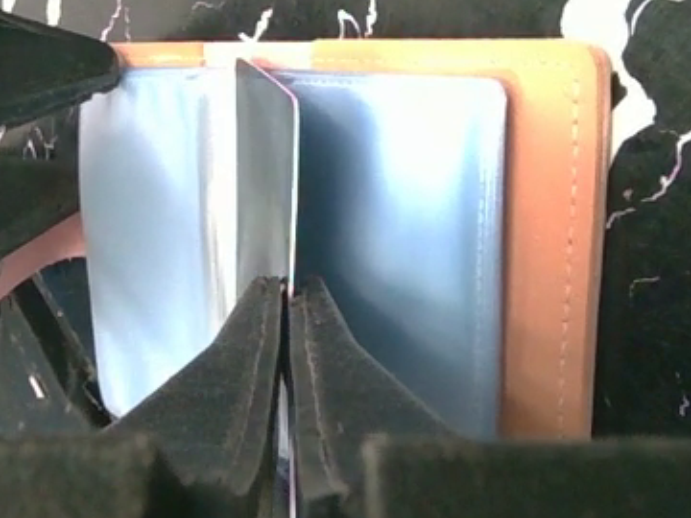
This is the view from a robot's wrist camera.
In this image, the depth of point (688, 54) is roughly 11.1 cm.
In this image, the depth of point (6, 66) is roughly 18.4 cm.
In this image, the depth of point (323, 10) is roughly 15.9 cm.
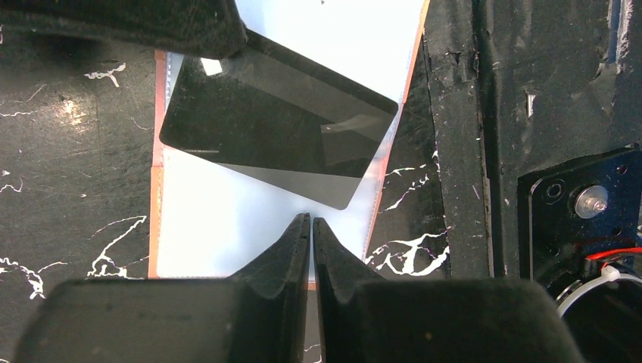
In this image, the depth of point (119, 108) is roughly 13.4 cm.
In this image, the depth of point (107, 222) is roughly 14.8 cm.
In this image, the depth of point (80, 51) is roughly 12.5 cm.
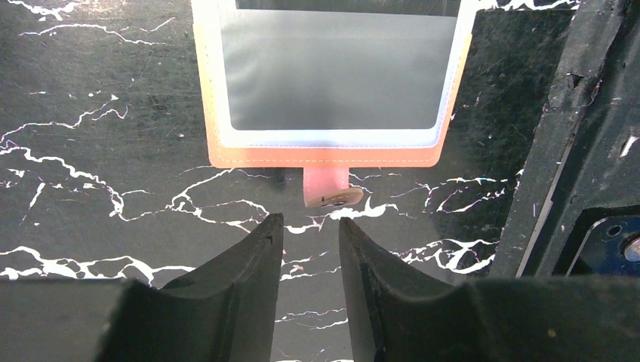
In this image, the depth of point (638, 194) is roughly 17.9 cm.
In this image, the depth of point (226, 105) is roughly 12.9 cm.
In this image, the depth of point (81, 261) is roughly 17.6 cm.
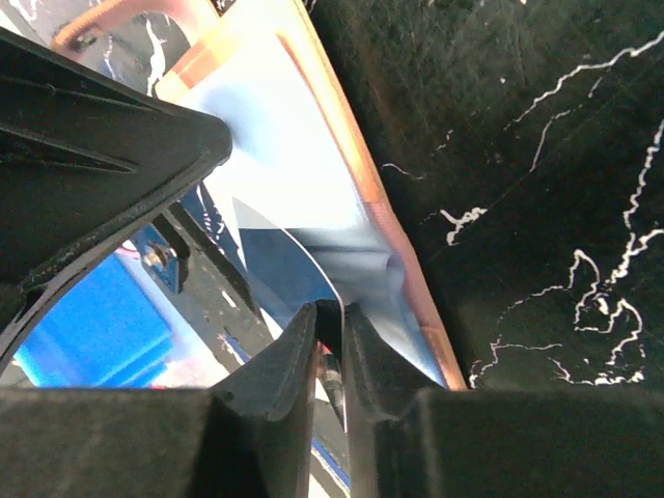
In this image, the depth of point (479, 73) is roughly 8.6 cm.
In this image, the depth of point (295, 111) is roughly 12.2 cm.
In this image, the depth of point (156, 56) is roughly 17.3 cm.
